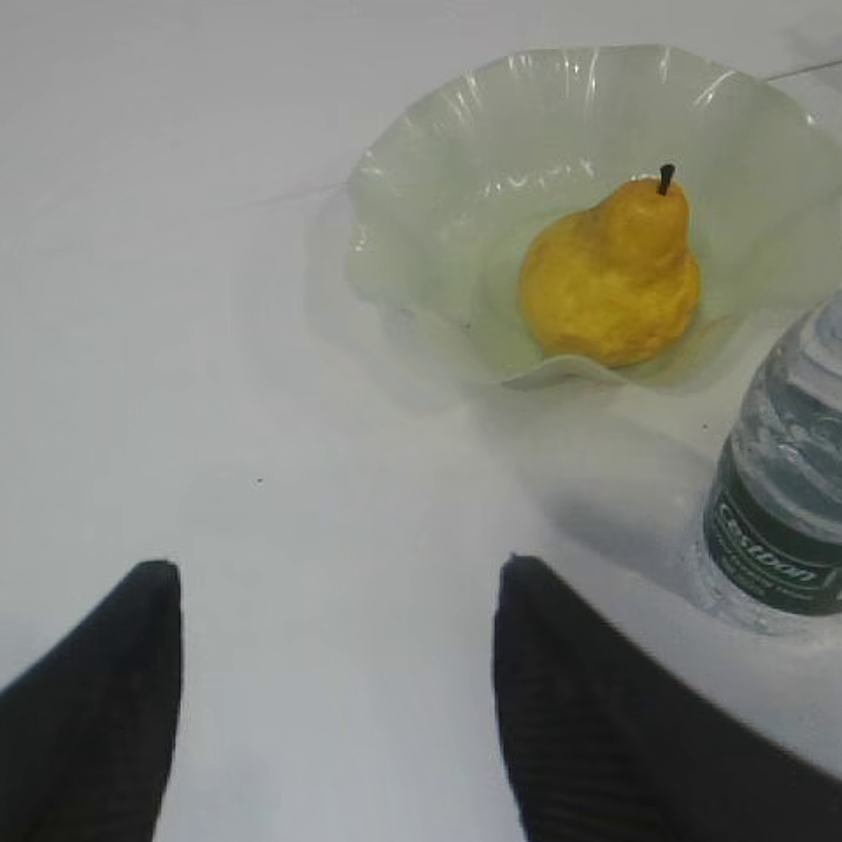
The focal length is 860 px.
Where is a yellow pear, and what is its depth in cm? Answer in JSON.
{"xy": [609, 281], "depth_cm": 34.6}
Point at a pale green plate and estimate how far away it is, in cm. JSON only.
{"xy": [527, 139], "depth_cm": 46.1}
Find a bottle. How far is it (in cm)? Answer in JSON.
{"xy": [784, 553], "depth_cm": 26.1}
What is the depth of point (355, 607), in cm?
34.7
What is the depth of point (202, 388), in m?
0.430
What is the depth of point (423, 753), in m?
0.311
